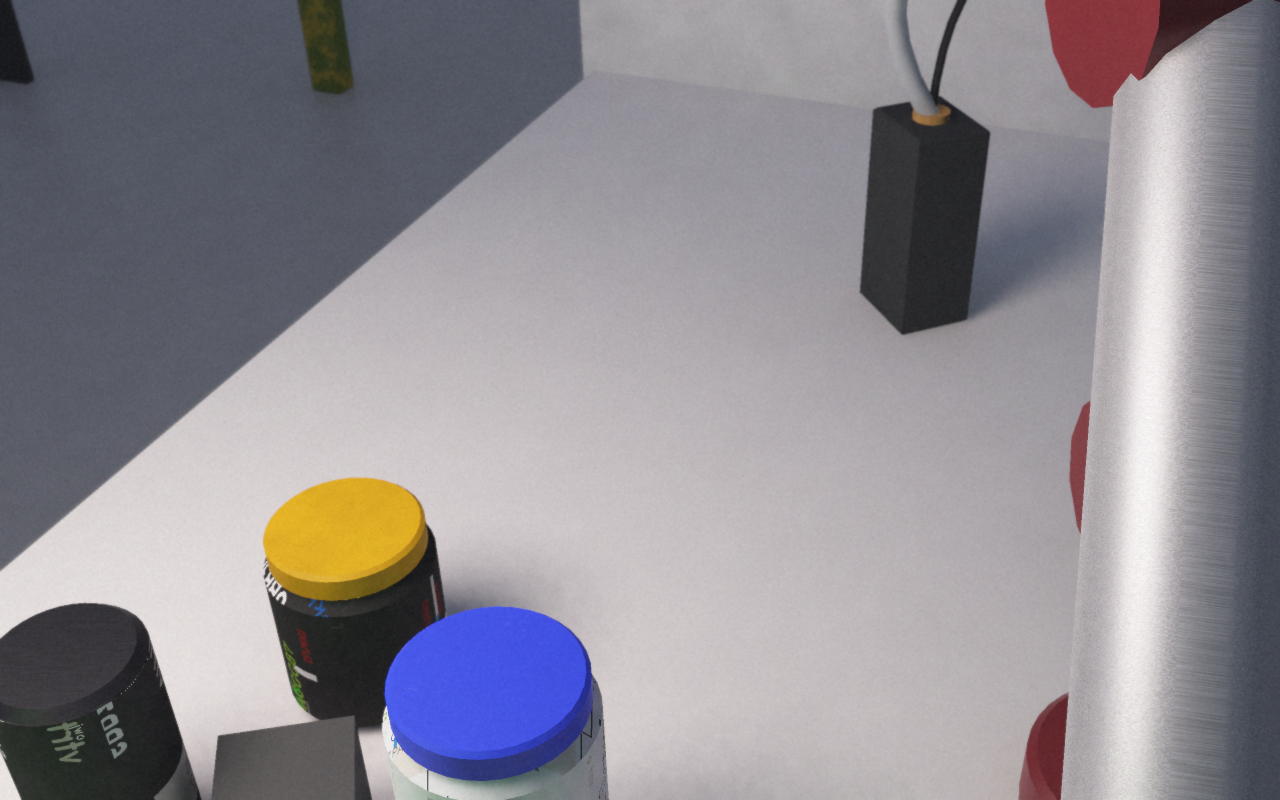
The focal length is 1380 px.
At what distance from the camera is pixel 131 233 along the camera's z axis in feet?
9.484

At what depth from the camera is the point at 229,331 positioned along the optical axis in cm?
256.0

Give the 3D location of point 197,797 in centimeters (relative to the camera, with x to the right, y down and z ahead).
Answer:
(-19.3, 17.4, 60.5)

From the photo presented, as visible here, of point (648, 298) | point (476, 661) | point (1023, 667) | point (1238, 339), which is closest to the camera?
point (1238, 339)

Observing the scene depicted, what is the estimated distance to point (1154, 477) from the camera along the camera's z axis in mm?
405

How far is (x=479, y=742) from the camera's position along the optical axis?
1.571 ft

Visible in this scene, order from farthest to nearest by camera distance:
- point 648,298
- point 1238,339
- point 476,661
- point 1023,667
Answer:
point 648,298 → point 1023,667 → point 476,661 → point 1238,339

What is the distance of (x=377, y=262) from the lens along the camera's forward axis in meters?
1.049

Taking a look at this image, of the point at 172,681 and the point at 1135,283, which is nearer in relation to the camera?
the point at 1135,283

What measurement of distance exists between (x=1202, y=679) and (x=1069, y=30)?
0.234 m

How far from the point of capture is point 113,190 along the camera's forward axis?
3.061 m

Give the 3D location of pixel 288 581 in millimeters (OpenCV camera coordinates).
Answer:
(-158, 82, 622)

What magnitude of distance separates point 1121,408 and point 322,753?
35.6 centimetres

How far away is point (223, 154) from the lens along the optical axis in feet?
10.499

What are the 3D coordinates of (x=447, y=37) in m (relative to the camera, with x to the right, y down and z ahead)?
(-0.526, -0.991, 3.784)

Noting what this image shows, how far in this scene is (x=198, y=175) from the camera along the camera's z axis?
10.209 ft

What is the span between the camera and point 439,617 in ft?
2.183

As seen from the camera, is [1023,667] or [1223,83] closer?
[1223,83]

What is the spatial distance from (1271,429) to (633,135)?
2.879 feet

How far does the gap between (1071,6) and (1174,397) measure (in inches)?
6.24

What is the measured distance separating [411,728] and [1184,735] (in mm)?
253

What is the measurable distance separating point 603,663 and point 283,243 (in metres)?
2.296

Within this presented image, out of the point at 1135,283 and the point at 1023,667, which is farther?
the point at 1023,667
